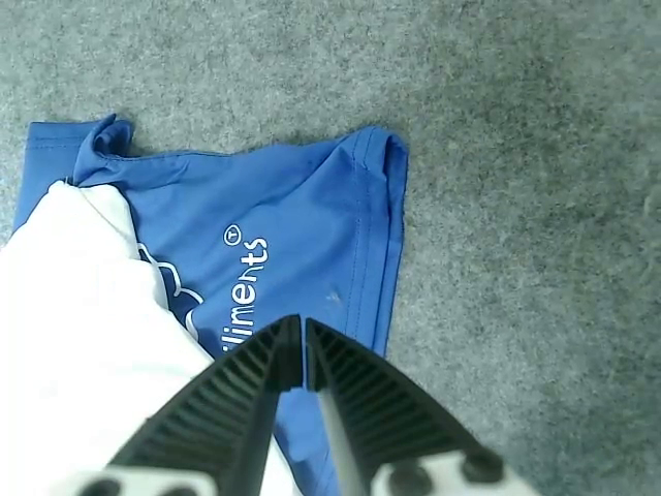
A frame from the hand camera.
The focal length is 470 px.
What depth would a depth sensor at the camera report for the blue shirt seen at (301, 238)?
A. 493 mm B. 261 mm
B
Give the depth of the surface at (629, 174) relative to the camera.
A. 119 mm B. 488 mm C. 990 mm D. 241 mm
D
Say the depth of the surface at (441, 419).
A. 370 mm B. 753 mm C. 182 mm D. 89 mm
D
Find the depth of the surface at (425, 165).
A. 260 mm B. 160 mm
A
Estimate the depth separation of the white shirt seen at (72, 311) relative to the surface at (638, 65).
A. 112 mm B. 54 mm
B
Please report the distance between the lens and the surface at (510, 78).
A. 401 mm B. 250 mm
B
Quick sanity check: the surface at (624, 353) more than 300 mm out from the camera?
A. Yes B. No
B
